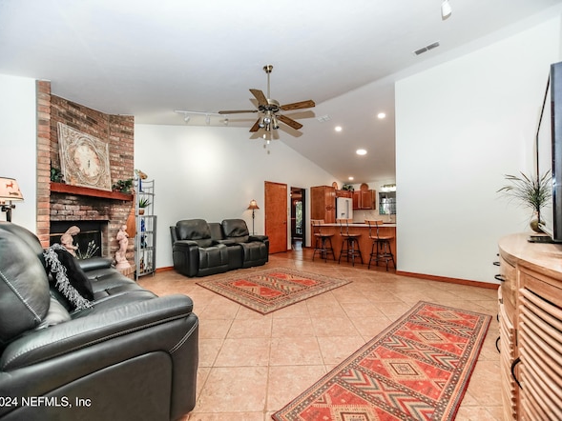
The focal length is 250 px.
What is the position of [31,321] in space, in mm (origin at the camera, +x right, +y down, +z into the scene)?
(-985, 439, 1001)

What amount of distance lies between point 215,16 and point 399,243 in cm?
410

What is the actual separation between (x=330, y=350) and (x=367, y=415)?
66 cm

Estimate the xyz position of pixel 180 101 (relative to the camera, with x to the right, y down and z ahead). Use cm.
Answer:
(-164, -180, 411)

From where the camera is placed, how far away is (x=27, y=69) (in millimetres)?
2991

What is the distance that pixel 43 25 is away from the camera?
2384 millimetres

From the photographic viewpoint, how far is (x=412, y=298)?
10.2 feet

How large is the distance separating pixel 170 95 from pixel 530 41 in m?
5.01

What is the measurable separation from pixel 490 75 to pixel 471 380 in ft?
12.8

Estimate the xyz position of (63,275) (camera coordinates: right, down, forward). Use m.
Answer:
(-1.40, 0.42, 1.63)

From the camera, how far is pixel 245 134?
6.41 metres

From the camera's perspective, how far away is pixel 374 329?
2310 millimetres

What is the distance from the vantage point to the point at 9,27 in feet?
7.78

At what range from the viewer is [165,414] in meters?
1.18

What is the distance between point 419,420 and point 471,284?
3046 mm

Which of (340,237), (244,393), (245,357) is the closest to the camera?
(244,393)

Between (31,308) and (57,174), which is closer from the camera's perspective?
(31,308)

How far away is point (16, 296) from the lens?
976mm

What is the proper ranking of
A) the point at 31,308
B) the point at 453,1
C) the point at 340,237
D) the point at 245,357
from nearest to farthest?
the point at 31,308 < the point at 245,357 < the point at 453,1 < the point at 340,237

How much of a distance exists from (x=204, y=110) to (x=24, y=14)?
8.03 feet

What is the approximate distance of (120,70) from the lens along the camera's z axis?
3.19m

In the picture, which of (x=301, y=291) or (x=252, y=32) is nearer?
(x=252, y=32)

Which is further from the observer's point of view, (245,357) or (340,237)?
(340,237)
